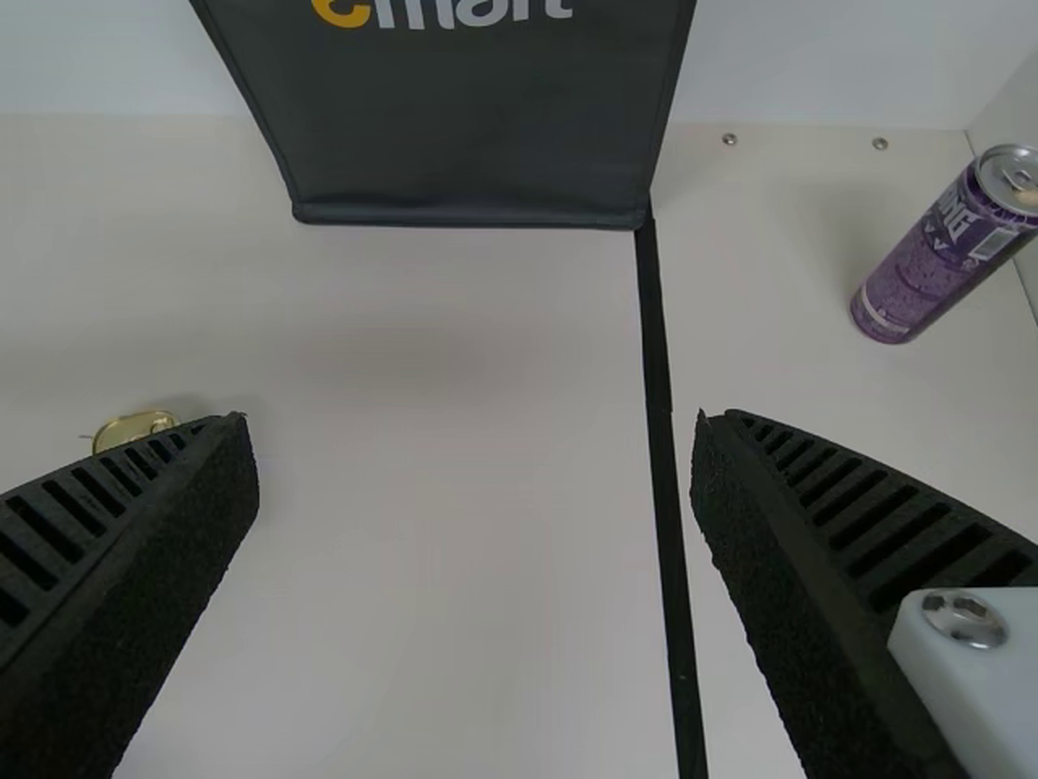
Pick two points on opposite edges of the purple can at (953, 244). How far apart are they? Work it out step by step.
Actual size ≈ 5.7 cm
Opposite edges: (924, 212), (984, 279)
Apparent size = √((984 − 924)² + (279 − 212)²) = 90 px
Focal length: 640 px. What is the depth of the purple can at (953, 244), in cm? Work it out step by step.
Depth = focal length × actual size / apparent size = 640 × 5.7 / 90 = 40.5 cm
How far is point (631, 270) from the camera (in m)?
0.524
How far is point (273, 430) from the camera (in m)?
0.463
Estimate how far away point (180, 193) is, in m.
0.554
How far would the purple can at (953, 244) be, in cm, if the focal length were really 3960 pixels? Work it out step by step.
Depth = focal length × actual size / apparent size = 3960 × 5.7 / 90 = 250.8 cm
